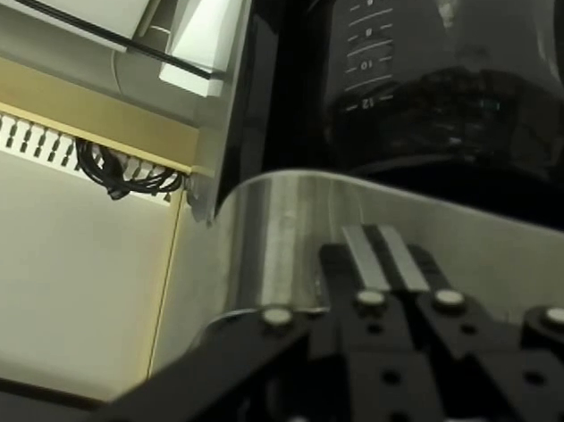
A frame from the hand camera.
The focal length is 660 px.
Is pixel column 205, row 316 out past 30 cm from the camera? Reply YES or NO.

NO

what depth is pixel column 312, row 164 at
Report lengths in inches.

Approximately 11 in

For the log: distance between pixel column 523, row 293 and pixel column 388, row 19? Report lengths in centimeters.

Approximately 14 cm

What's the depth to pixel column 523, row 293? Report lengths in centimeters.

Approximately 19 cm

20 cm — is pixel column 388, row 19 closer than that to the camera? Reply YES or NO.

NO

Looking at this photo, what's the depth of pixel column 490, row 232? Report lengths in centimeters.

Approximately 19 cm

